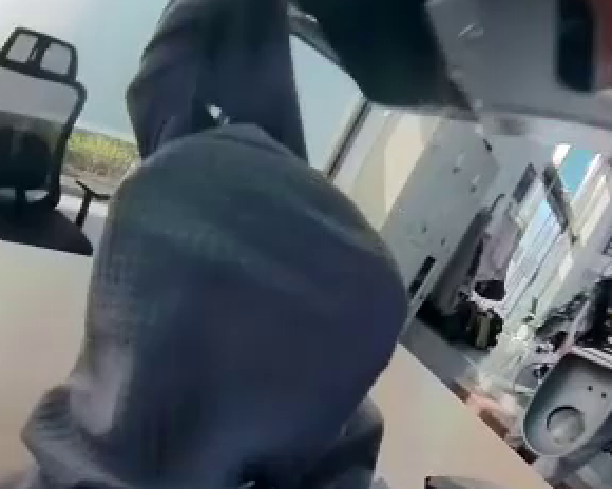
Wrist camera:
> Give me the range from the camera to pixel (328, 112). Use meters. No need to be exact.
2.33 meters
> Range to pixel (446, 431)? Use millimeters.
392 millimeters
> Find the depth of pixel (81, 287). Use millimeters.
366 millimeters
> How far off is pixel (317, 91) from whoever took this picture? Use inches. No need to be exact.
88 inches
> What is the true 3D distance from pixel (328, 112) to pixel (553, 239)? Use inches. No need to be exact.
198 inches
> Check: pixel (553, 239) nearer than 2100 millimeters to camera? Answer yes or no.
no
